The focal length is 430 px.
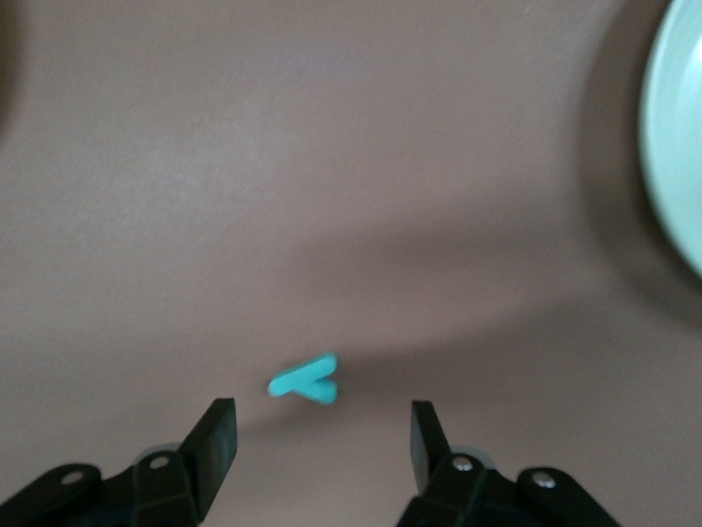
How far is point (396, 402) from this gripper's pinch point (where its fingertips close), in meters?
0.063

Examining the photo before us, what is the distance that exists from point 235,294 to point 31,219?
0.105 meters

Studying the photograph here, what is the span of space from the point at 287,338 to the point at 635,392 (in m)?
0.179

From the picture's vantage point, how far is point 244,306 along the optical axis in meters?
0.210

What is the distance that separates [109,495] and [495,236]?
0.178 metres

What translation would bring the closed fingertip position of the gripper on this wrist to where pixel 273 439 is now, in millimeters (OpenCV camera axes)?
(-31, 31, 56)

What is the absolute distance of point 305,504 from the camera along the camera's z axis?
0.225 metres

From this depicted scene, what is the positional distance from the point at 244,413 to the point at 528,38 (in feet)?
0.742

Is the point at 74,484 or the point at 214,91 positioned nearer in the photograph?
the point at 74,484

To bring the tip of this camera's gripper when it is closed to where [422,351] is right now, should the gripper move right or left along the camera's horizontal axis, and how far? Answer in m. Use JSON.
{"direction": "right", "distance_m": 0.045}

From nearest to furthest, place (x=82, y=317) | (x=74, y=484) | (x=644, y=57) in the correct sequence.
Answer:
(x=74, y=484), (x=644, y=57), (x=82, y=317)

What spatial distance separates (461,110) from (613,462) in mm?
196

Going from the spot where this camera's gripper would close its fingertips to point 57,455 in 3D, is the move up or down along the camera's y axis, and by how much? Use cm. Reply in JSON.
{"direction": "down", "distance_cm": 4.0}

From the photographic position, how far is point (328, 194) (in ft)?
0.662

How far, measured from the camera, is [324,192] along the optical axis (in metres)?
0.202

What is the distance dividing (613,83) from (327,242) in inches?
5.93

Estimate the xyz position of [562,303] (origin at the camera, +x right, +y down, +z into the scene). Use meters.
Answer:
(0.103, 0.019, 0.208)

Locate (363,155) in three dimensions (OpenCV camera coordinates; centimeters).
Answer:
(0.5, -5.1, 19.9)

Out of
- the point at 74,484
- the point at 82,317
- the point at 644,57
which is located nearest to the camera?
the point at 74,484

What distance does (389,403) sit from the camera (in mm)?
216

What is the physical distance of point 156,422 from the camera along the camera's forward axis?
219 millimetres

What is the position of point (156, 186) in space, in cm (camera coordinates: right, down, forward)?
(-9.4, -3.8, 20.2)

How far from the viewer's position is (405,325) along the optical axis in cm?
21.1

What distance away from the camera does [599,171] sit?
198mm

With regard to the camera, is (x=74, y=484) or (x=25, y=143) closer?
(x=74, y=484)

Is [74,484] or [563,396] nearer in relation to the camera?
[74,484]

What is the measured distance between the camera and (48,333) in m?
0.212
